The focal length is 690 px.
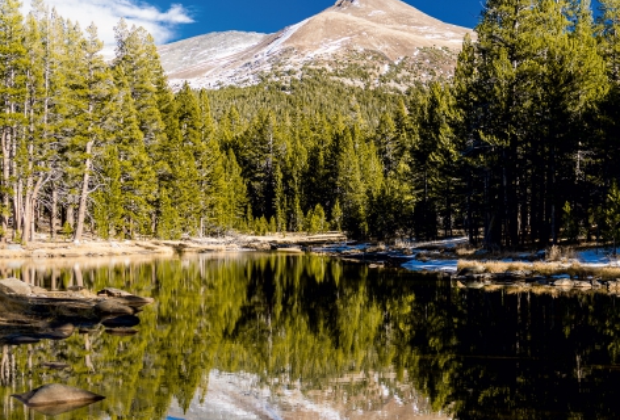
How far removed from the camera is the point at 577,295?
31.3 meters

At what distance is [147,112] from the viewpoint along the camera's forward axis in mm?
72881

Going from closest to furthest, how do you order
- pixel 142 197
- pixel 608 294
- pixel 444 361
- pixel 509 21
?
pixel 444 361 → pixel 608 294 → pixel 509 21 → pixel 142 197

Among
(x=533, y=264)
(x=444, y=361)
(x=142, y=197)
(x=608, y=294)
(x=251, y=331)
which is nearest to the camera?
(x=444, y=361)

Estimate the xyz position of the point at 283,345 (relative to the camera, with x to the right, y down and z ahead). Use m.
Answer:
(-0.77, 3.97, 20.24)

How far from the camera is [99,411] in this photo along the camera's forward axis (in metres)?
12.3

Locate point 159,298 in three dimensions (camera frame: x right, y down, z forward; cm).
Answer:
(-648, 384, 3031)

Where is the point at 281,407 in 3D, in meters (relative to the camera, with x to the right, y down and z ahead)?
(-0.53, 3.81, 13.35)

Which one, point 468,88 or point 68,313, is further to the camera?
point 468,88

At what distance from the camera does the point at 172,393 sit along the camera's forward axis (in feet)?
46.6

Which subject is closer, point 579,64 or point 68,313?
point 68,313

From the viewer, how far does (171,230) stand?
79.1 m

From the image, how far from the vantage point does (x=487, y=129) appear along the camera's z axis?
5074 centimetres

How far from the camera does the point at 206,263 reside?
2161 inches

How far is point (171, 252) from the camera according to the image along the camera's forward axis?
6666cm

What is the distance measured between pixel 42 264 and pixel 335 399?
3706 cm

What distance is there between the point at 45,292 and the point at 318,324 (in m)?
11.9

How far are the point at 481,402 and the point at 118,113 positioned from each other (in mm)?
56268

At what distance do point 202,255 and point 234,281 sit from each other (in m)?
27.9

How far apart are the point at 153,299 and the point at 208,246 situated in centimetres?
5048

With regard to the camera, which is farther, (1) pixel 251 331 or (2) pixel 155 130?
(2) pixel 155 130

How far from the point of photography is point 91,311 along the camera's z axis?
24804mm

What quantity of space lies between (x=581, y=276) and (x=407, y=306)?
46.6 ft
